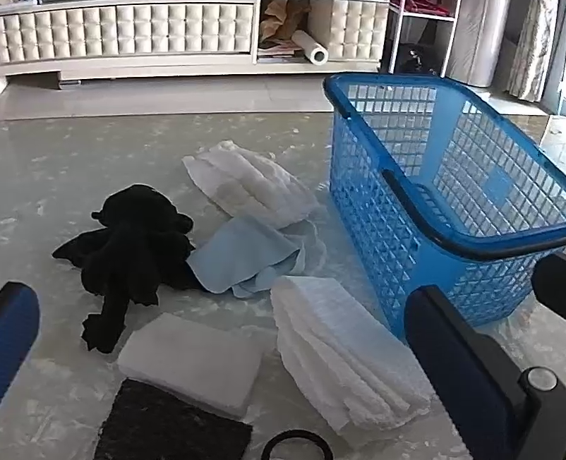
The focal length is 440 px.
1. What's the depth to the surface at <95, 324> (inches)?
11.7 inches
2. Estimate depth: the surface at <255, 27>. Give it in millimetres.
1568 millimetres
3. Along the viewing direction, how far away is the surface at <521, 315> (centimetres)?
36.8 centimetres
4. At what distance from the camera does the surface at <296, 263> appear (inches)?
15.3 inches
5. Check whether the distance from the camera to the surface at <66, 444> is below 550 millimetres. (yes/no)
Yes
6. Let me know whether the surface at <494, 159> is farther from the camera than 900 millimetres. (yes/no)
No
